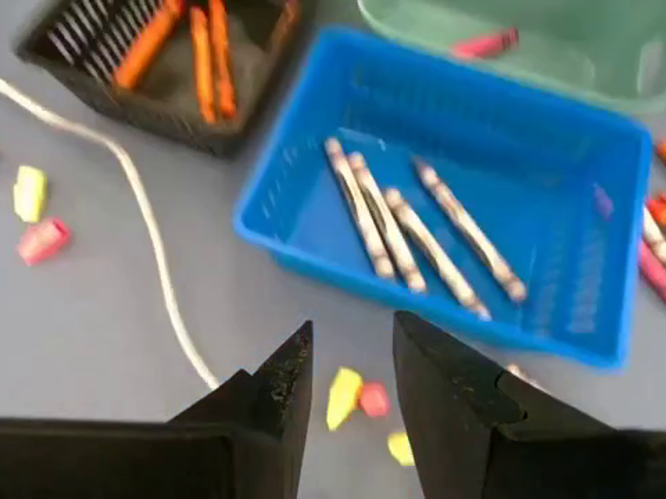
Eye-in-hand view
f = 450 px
(1) Can you tell how far point x=128, y=264 is from the camera? Answer in cm.
Solution: 21.7cm.
(2) Guess how far point x=45, y=79 is from the lens. Answer in cm.
Solution: 25.0cm.
(3) How far back from the lens is point x=583, y=115? Answer in cm.
Solution: 20.6cm.
(4) I need to know which is nearer the camera, point x=550, y=424 or point x=648, y=139.
Solution: Point x=550, y=424.
(5) What is the distance between the camera and point x=411, y=374? Answer in cm.
Solution: 8.9cm.
(6) If I'm looking through this camera, how far away is point x=286, y=61? Answer in cm.
Solution: 24.5cm.
(7) How far off is point x=583, y=115 from point x=128, y=264? Answer in cm.
Solution: 22.3cm.
